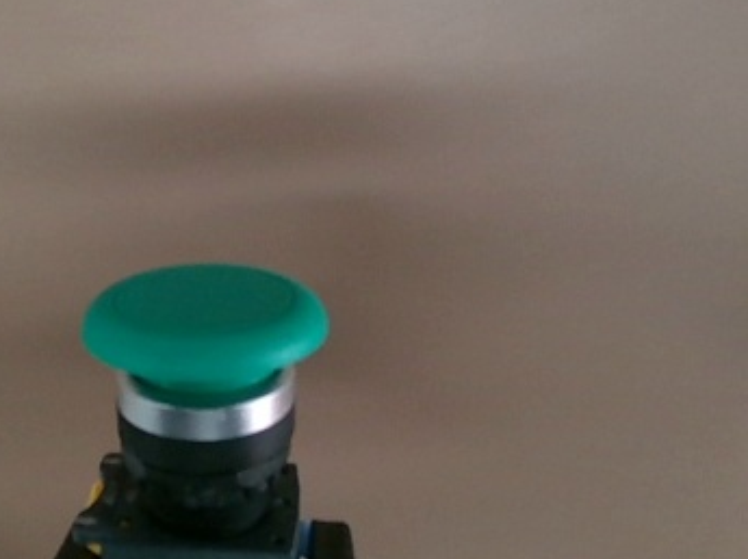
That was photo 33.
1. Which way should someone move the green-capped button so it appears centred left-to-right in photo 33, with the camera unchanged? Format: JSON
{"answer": "right"}
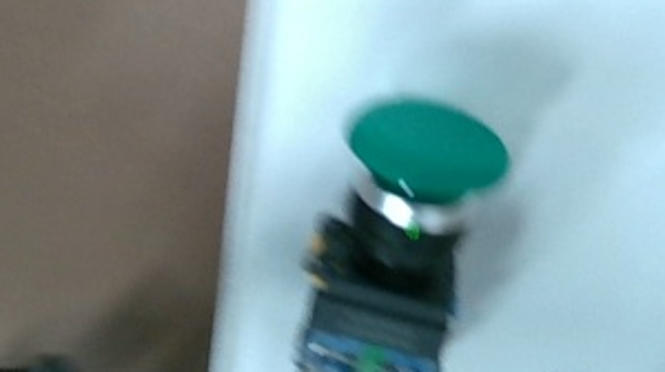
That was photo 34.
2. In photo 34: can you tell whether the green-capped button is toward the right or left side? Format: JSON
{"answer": "right"}
